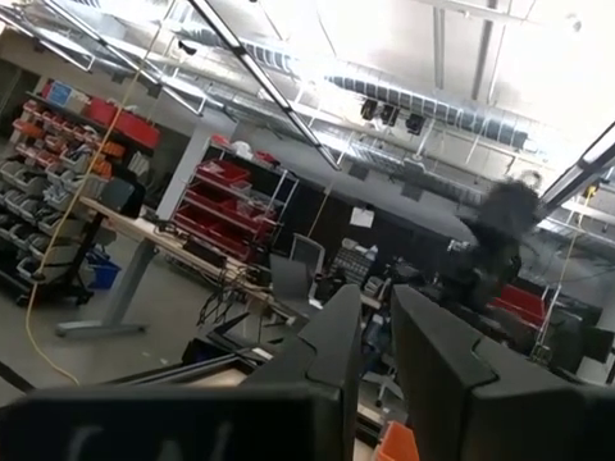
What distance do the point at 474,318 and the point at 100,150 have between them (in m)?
2.734

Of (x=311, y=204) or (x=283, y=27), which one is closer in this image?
(x=283, y=27)

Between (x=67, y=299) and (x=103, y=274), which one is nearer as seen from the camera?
(x=67, y=299)

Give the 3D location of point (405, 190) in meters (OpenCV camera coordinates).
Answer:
(1.185, -0.484, 4.924)

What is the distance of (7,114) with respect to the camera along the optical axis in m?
5.307

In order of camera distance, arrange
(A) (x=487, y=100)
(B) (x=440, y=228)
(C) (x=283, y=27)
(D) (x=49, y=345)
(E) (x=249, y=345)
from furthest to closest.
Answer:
(B) (x=440, y=228), (C) (x=283, y=27), (A) (x=487, y=100), (D) (x=49, y=345), (E) (x=249, y=345)

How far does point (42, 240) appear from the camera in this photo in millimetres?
2912

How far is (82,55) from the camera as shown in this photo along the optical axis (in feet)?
17.939

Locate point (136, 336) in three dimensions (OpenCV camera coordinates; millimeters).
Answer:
(-1274, 793, 3201)

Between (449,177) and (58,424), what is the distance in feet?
16.011

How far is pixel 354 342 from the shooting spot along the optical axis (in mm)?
73

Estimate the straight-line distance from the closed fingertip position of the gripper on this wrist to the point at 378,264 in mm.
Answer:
4732

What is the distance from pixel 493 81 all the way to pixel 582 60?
754mm

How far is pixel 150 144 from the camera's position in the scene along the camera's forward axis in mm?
2923

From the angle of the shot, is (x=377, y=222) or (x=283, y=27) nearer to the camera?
(x=283, y=27)

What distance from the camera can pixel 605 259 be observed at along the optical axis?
4280 millimetres

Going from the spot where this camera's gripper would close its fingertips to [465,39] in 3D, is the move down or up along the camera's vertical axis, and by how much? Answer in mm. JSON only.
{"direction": "up", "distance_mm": 1517}

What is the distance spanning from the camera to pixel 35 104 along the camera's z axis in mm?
3130

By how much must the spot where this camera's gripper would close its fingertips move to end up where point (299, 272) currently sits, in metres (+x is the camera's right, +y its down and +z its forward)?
(-0.061, 0.216, 2.253)

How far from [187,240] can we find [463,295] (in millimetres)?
2346

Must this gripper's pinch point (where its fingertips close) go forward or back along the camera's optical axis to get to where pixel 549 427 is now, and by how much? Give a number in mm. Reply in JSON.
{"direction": "back", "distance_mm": 69}

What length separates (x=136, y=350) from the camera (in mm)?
2964

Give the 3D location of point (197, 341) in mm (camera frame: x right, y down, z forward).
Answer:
(-371, 379, 1447)

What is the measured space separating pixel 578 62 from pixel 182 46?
4.221 metres

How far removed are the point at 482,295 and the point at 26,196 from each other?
3.353m

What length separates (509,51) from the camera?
3028 mm

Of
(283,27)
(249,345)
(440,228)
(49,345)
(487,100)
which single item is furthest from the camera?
(440,228)
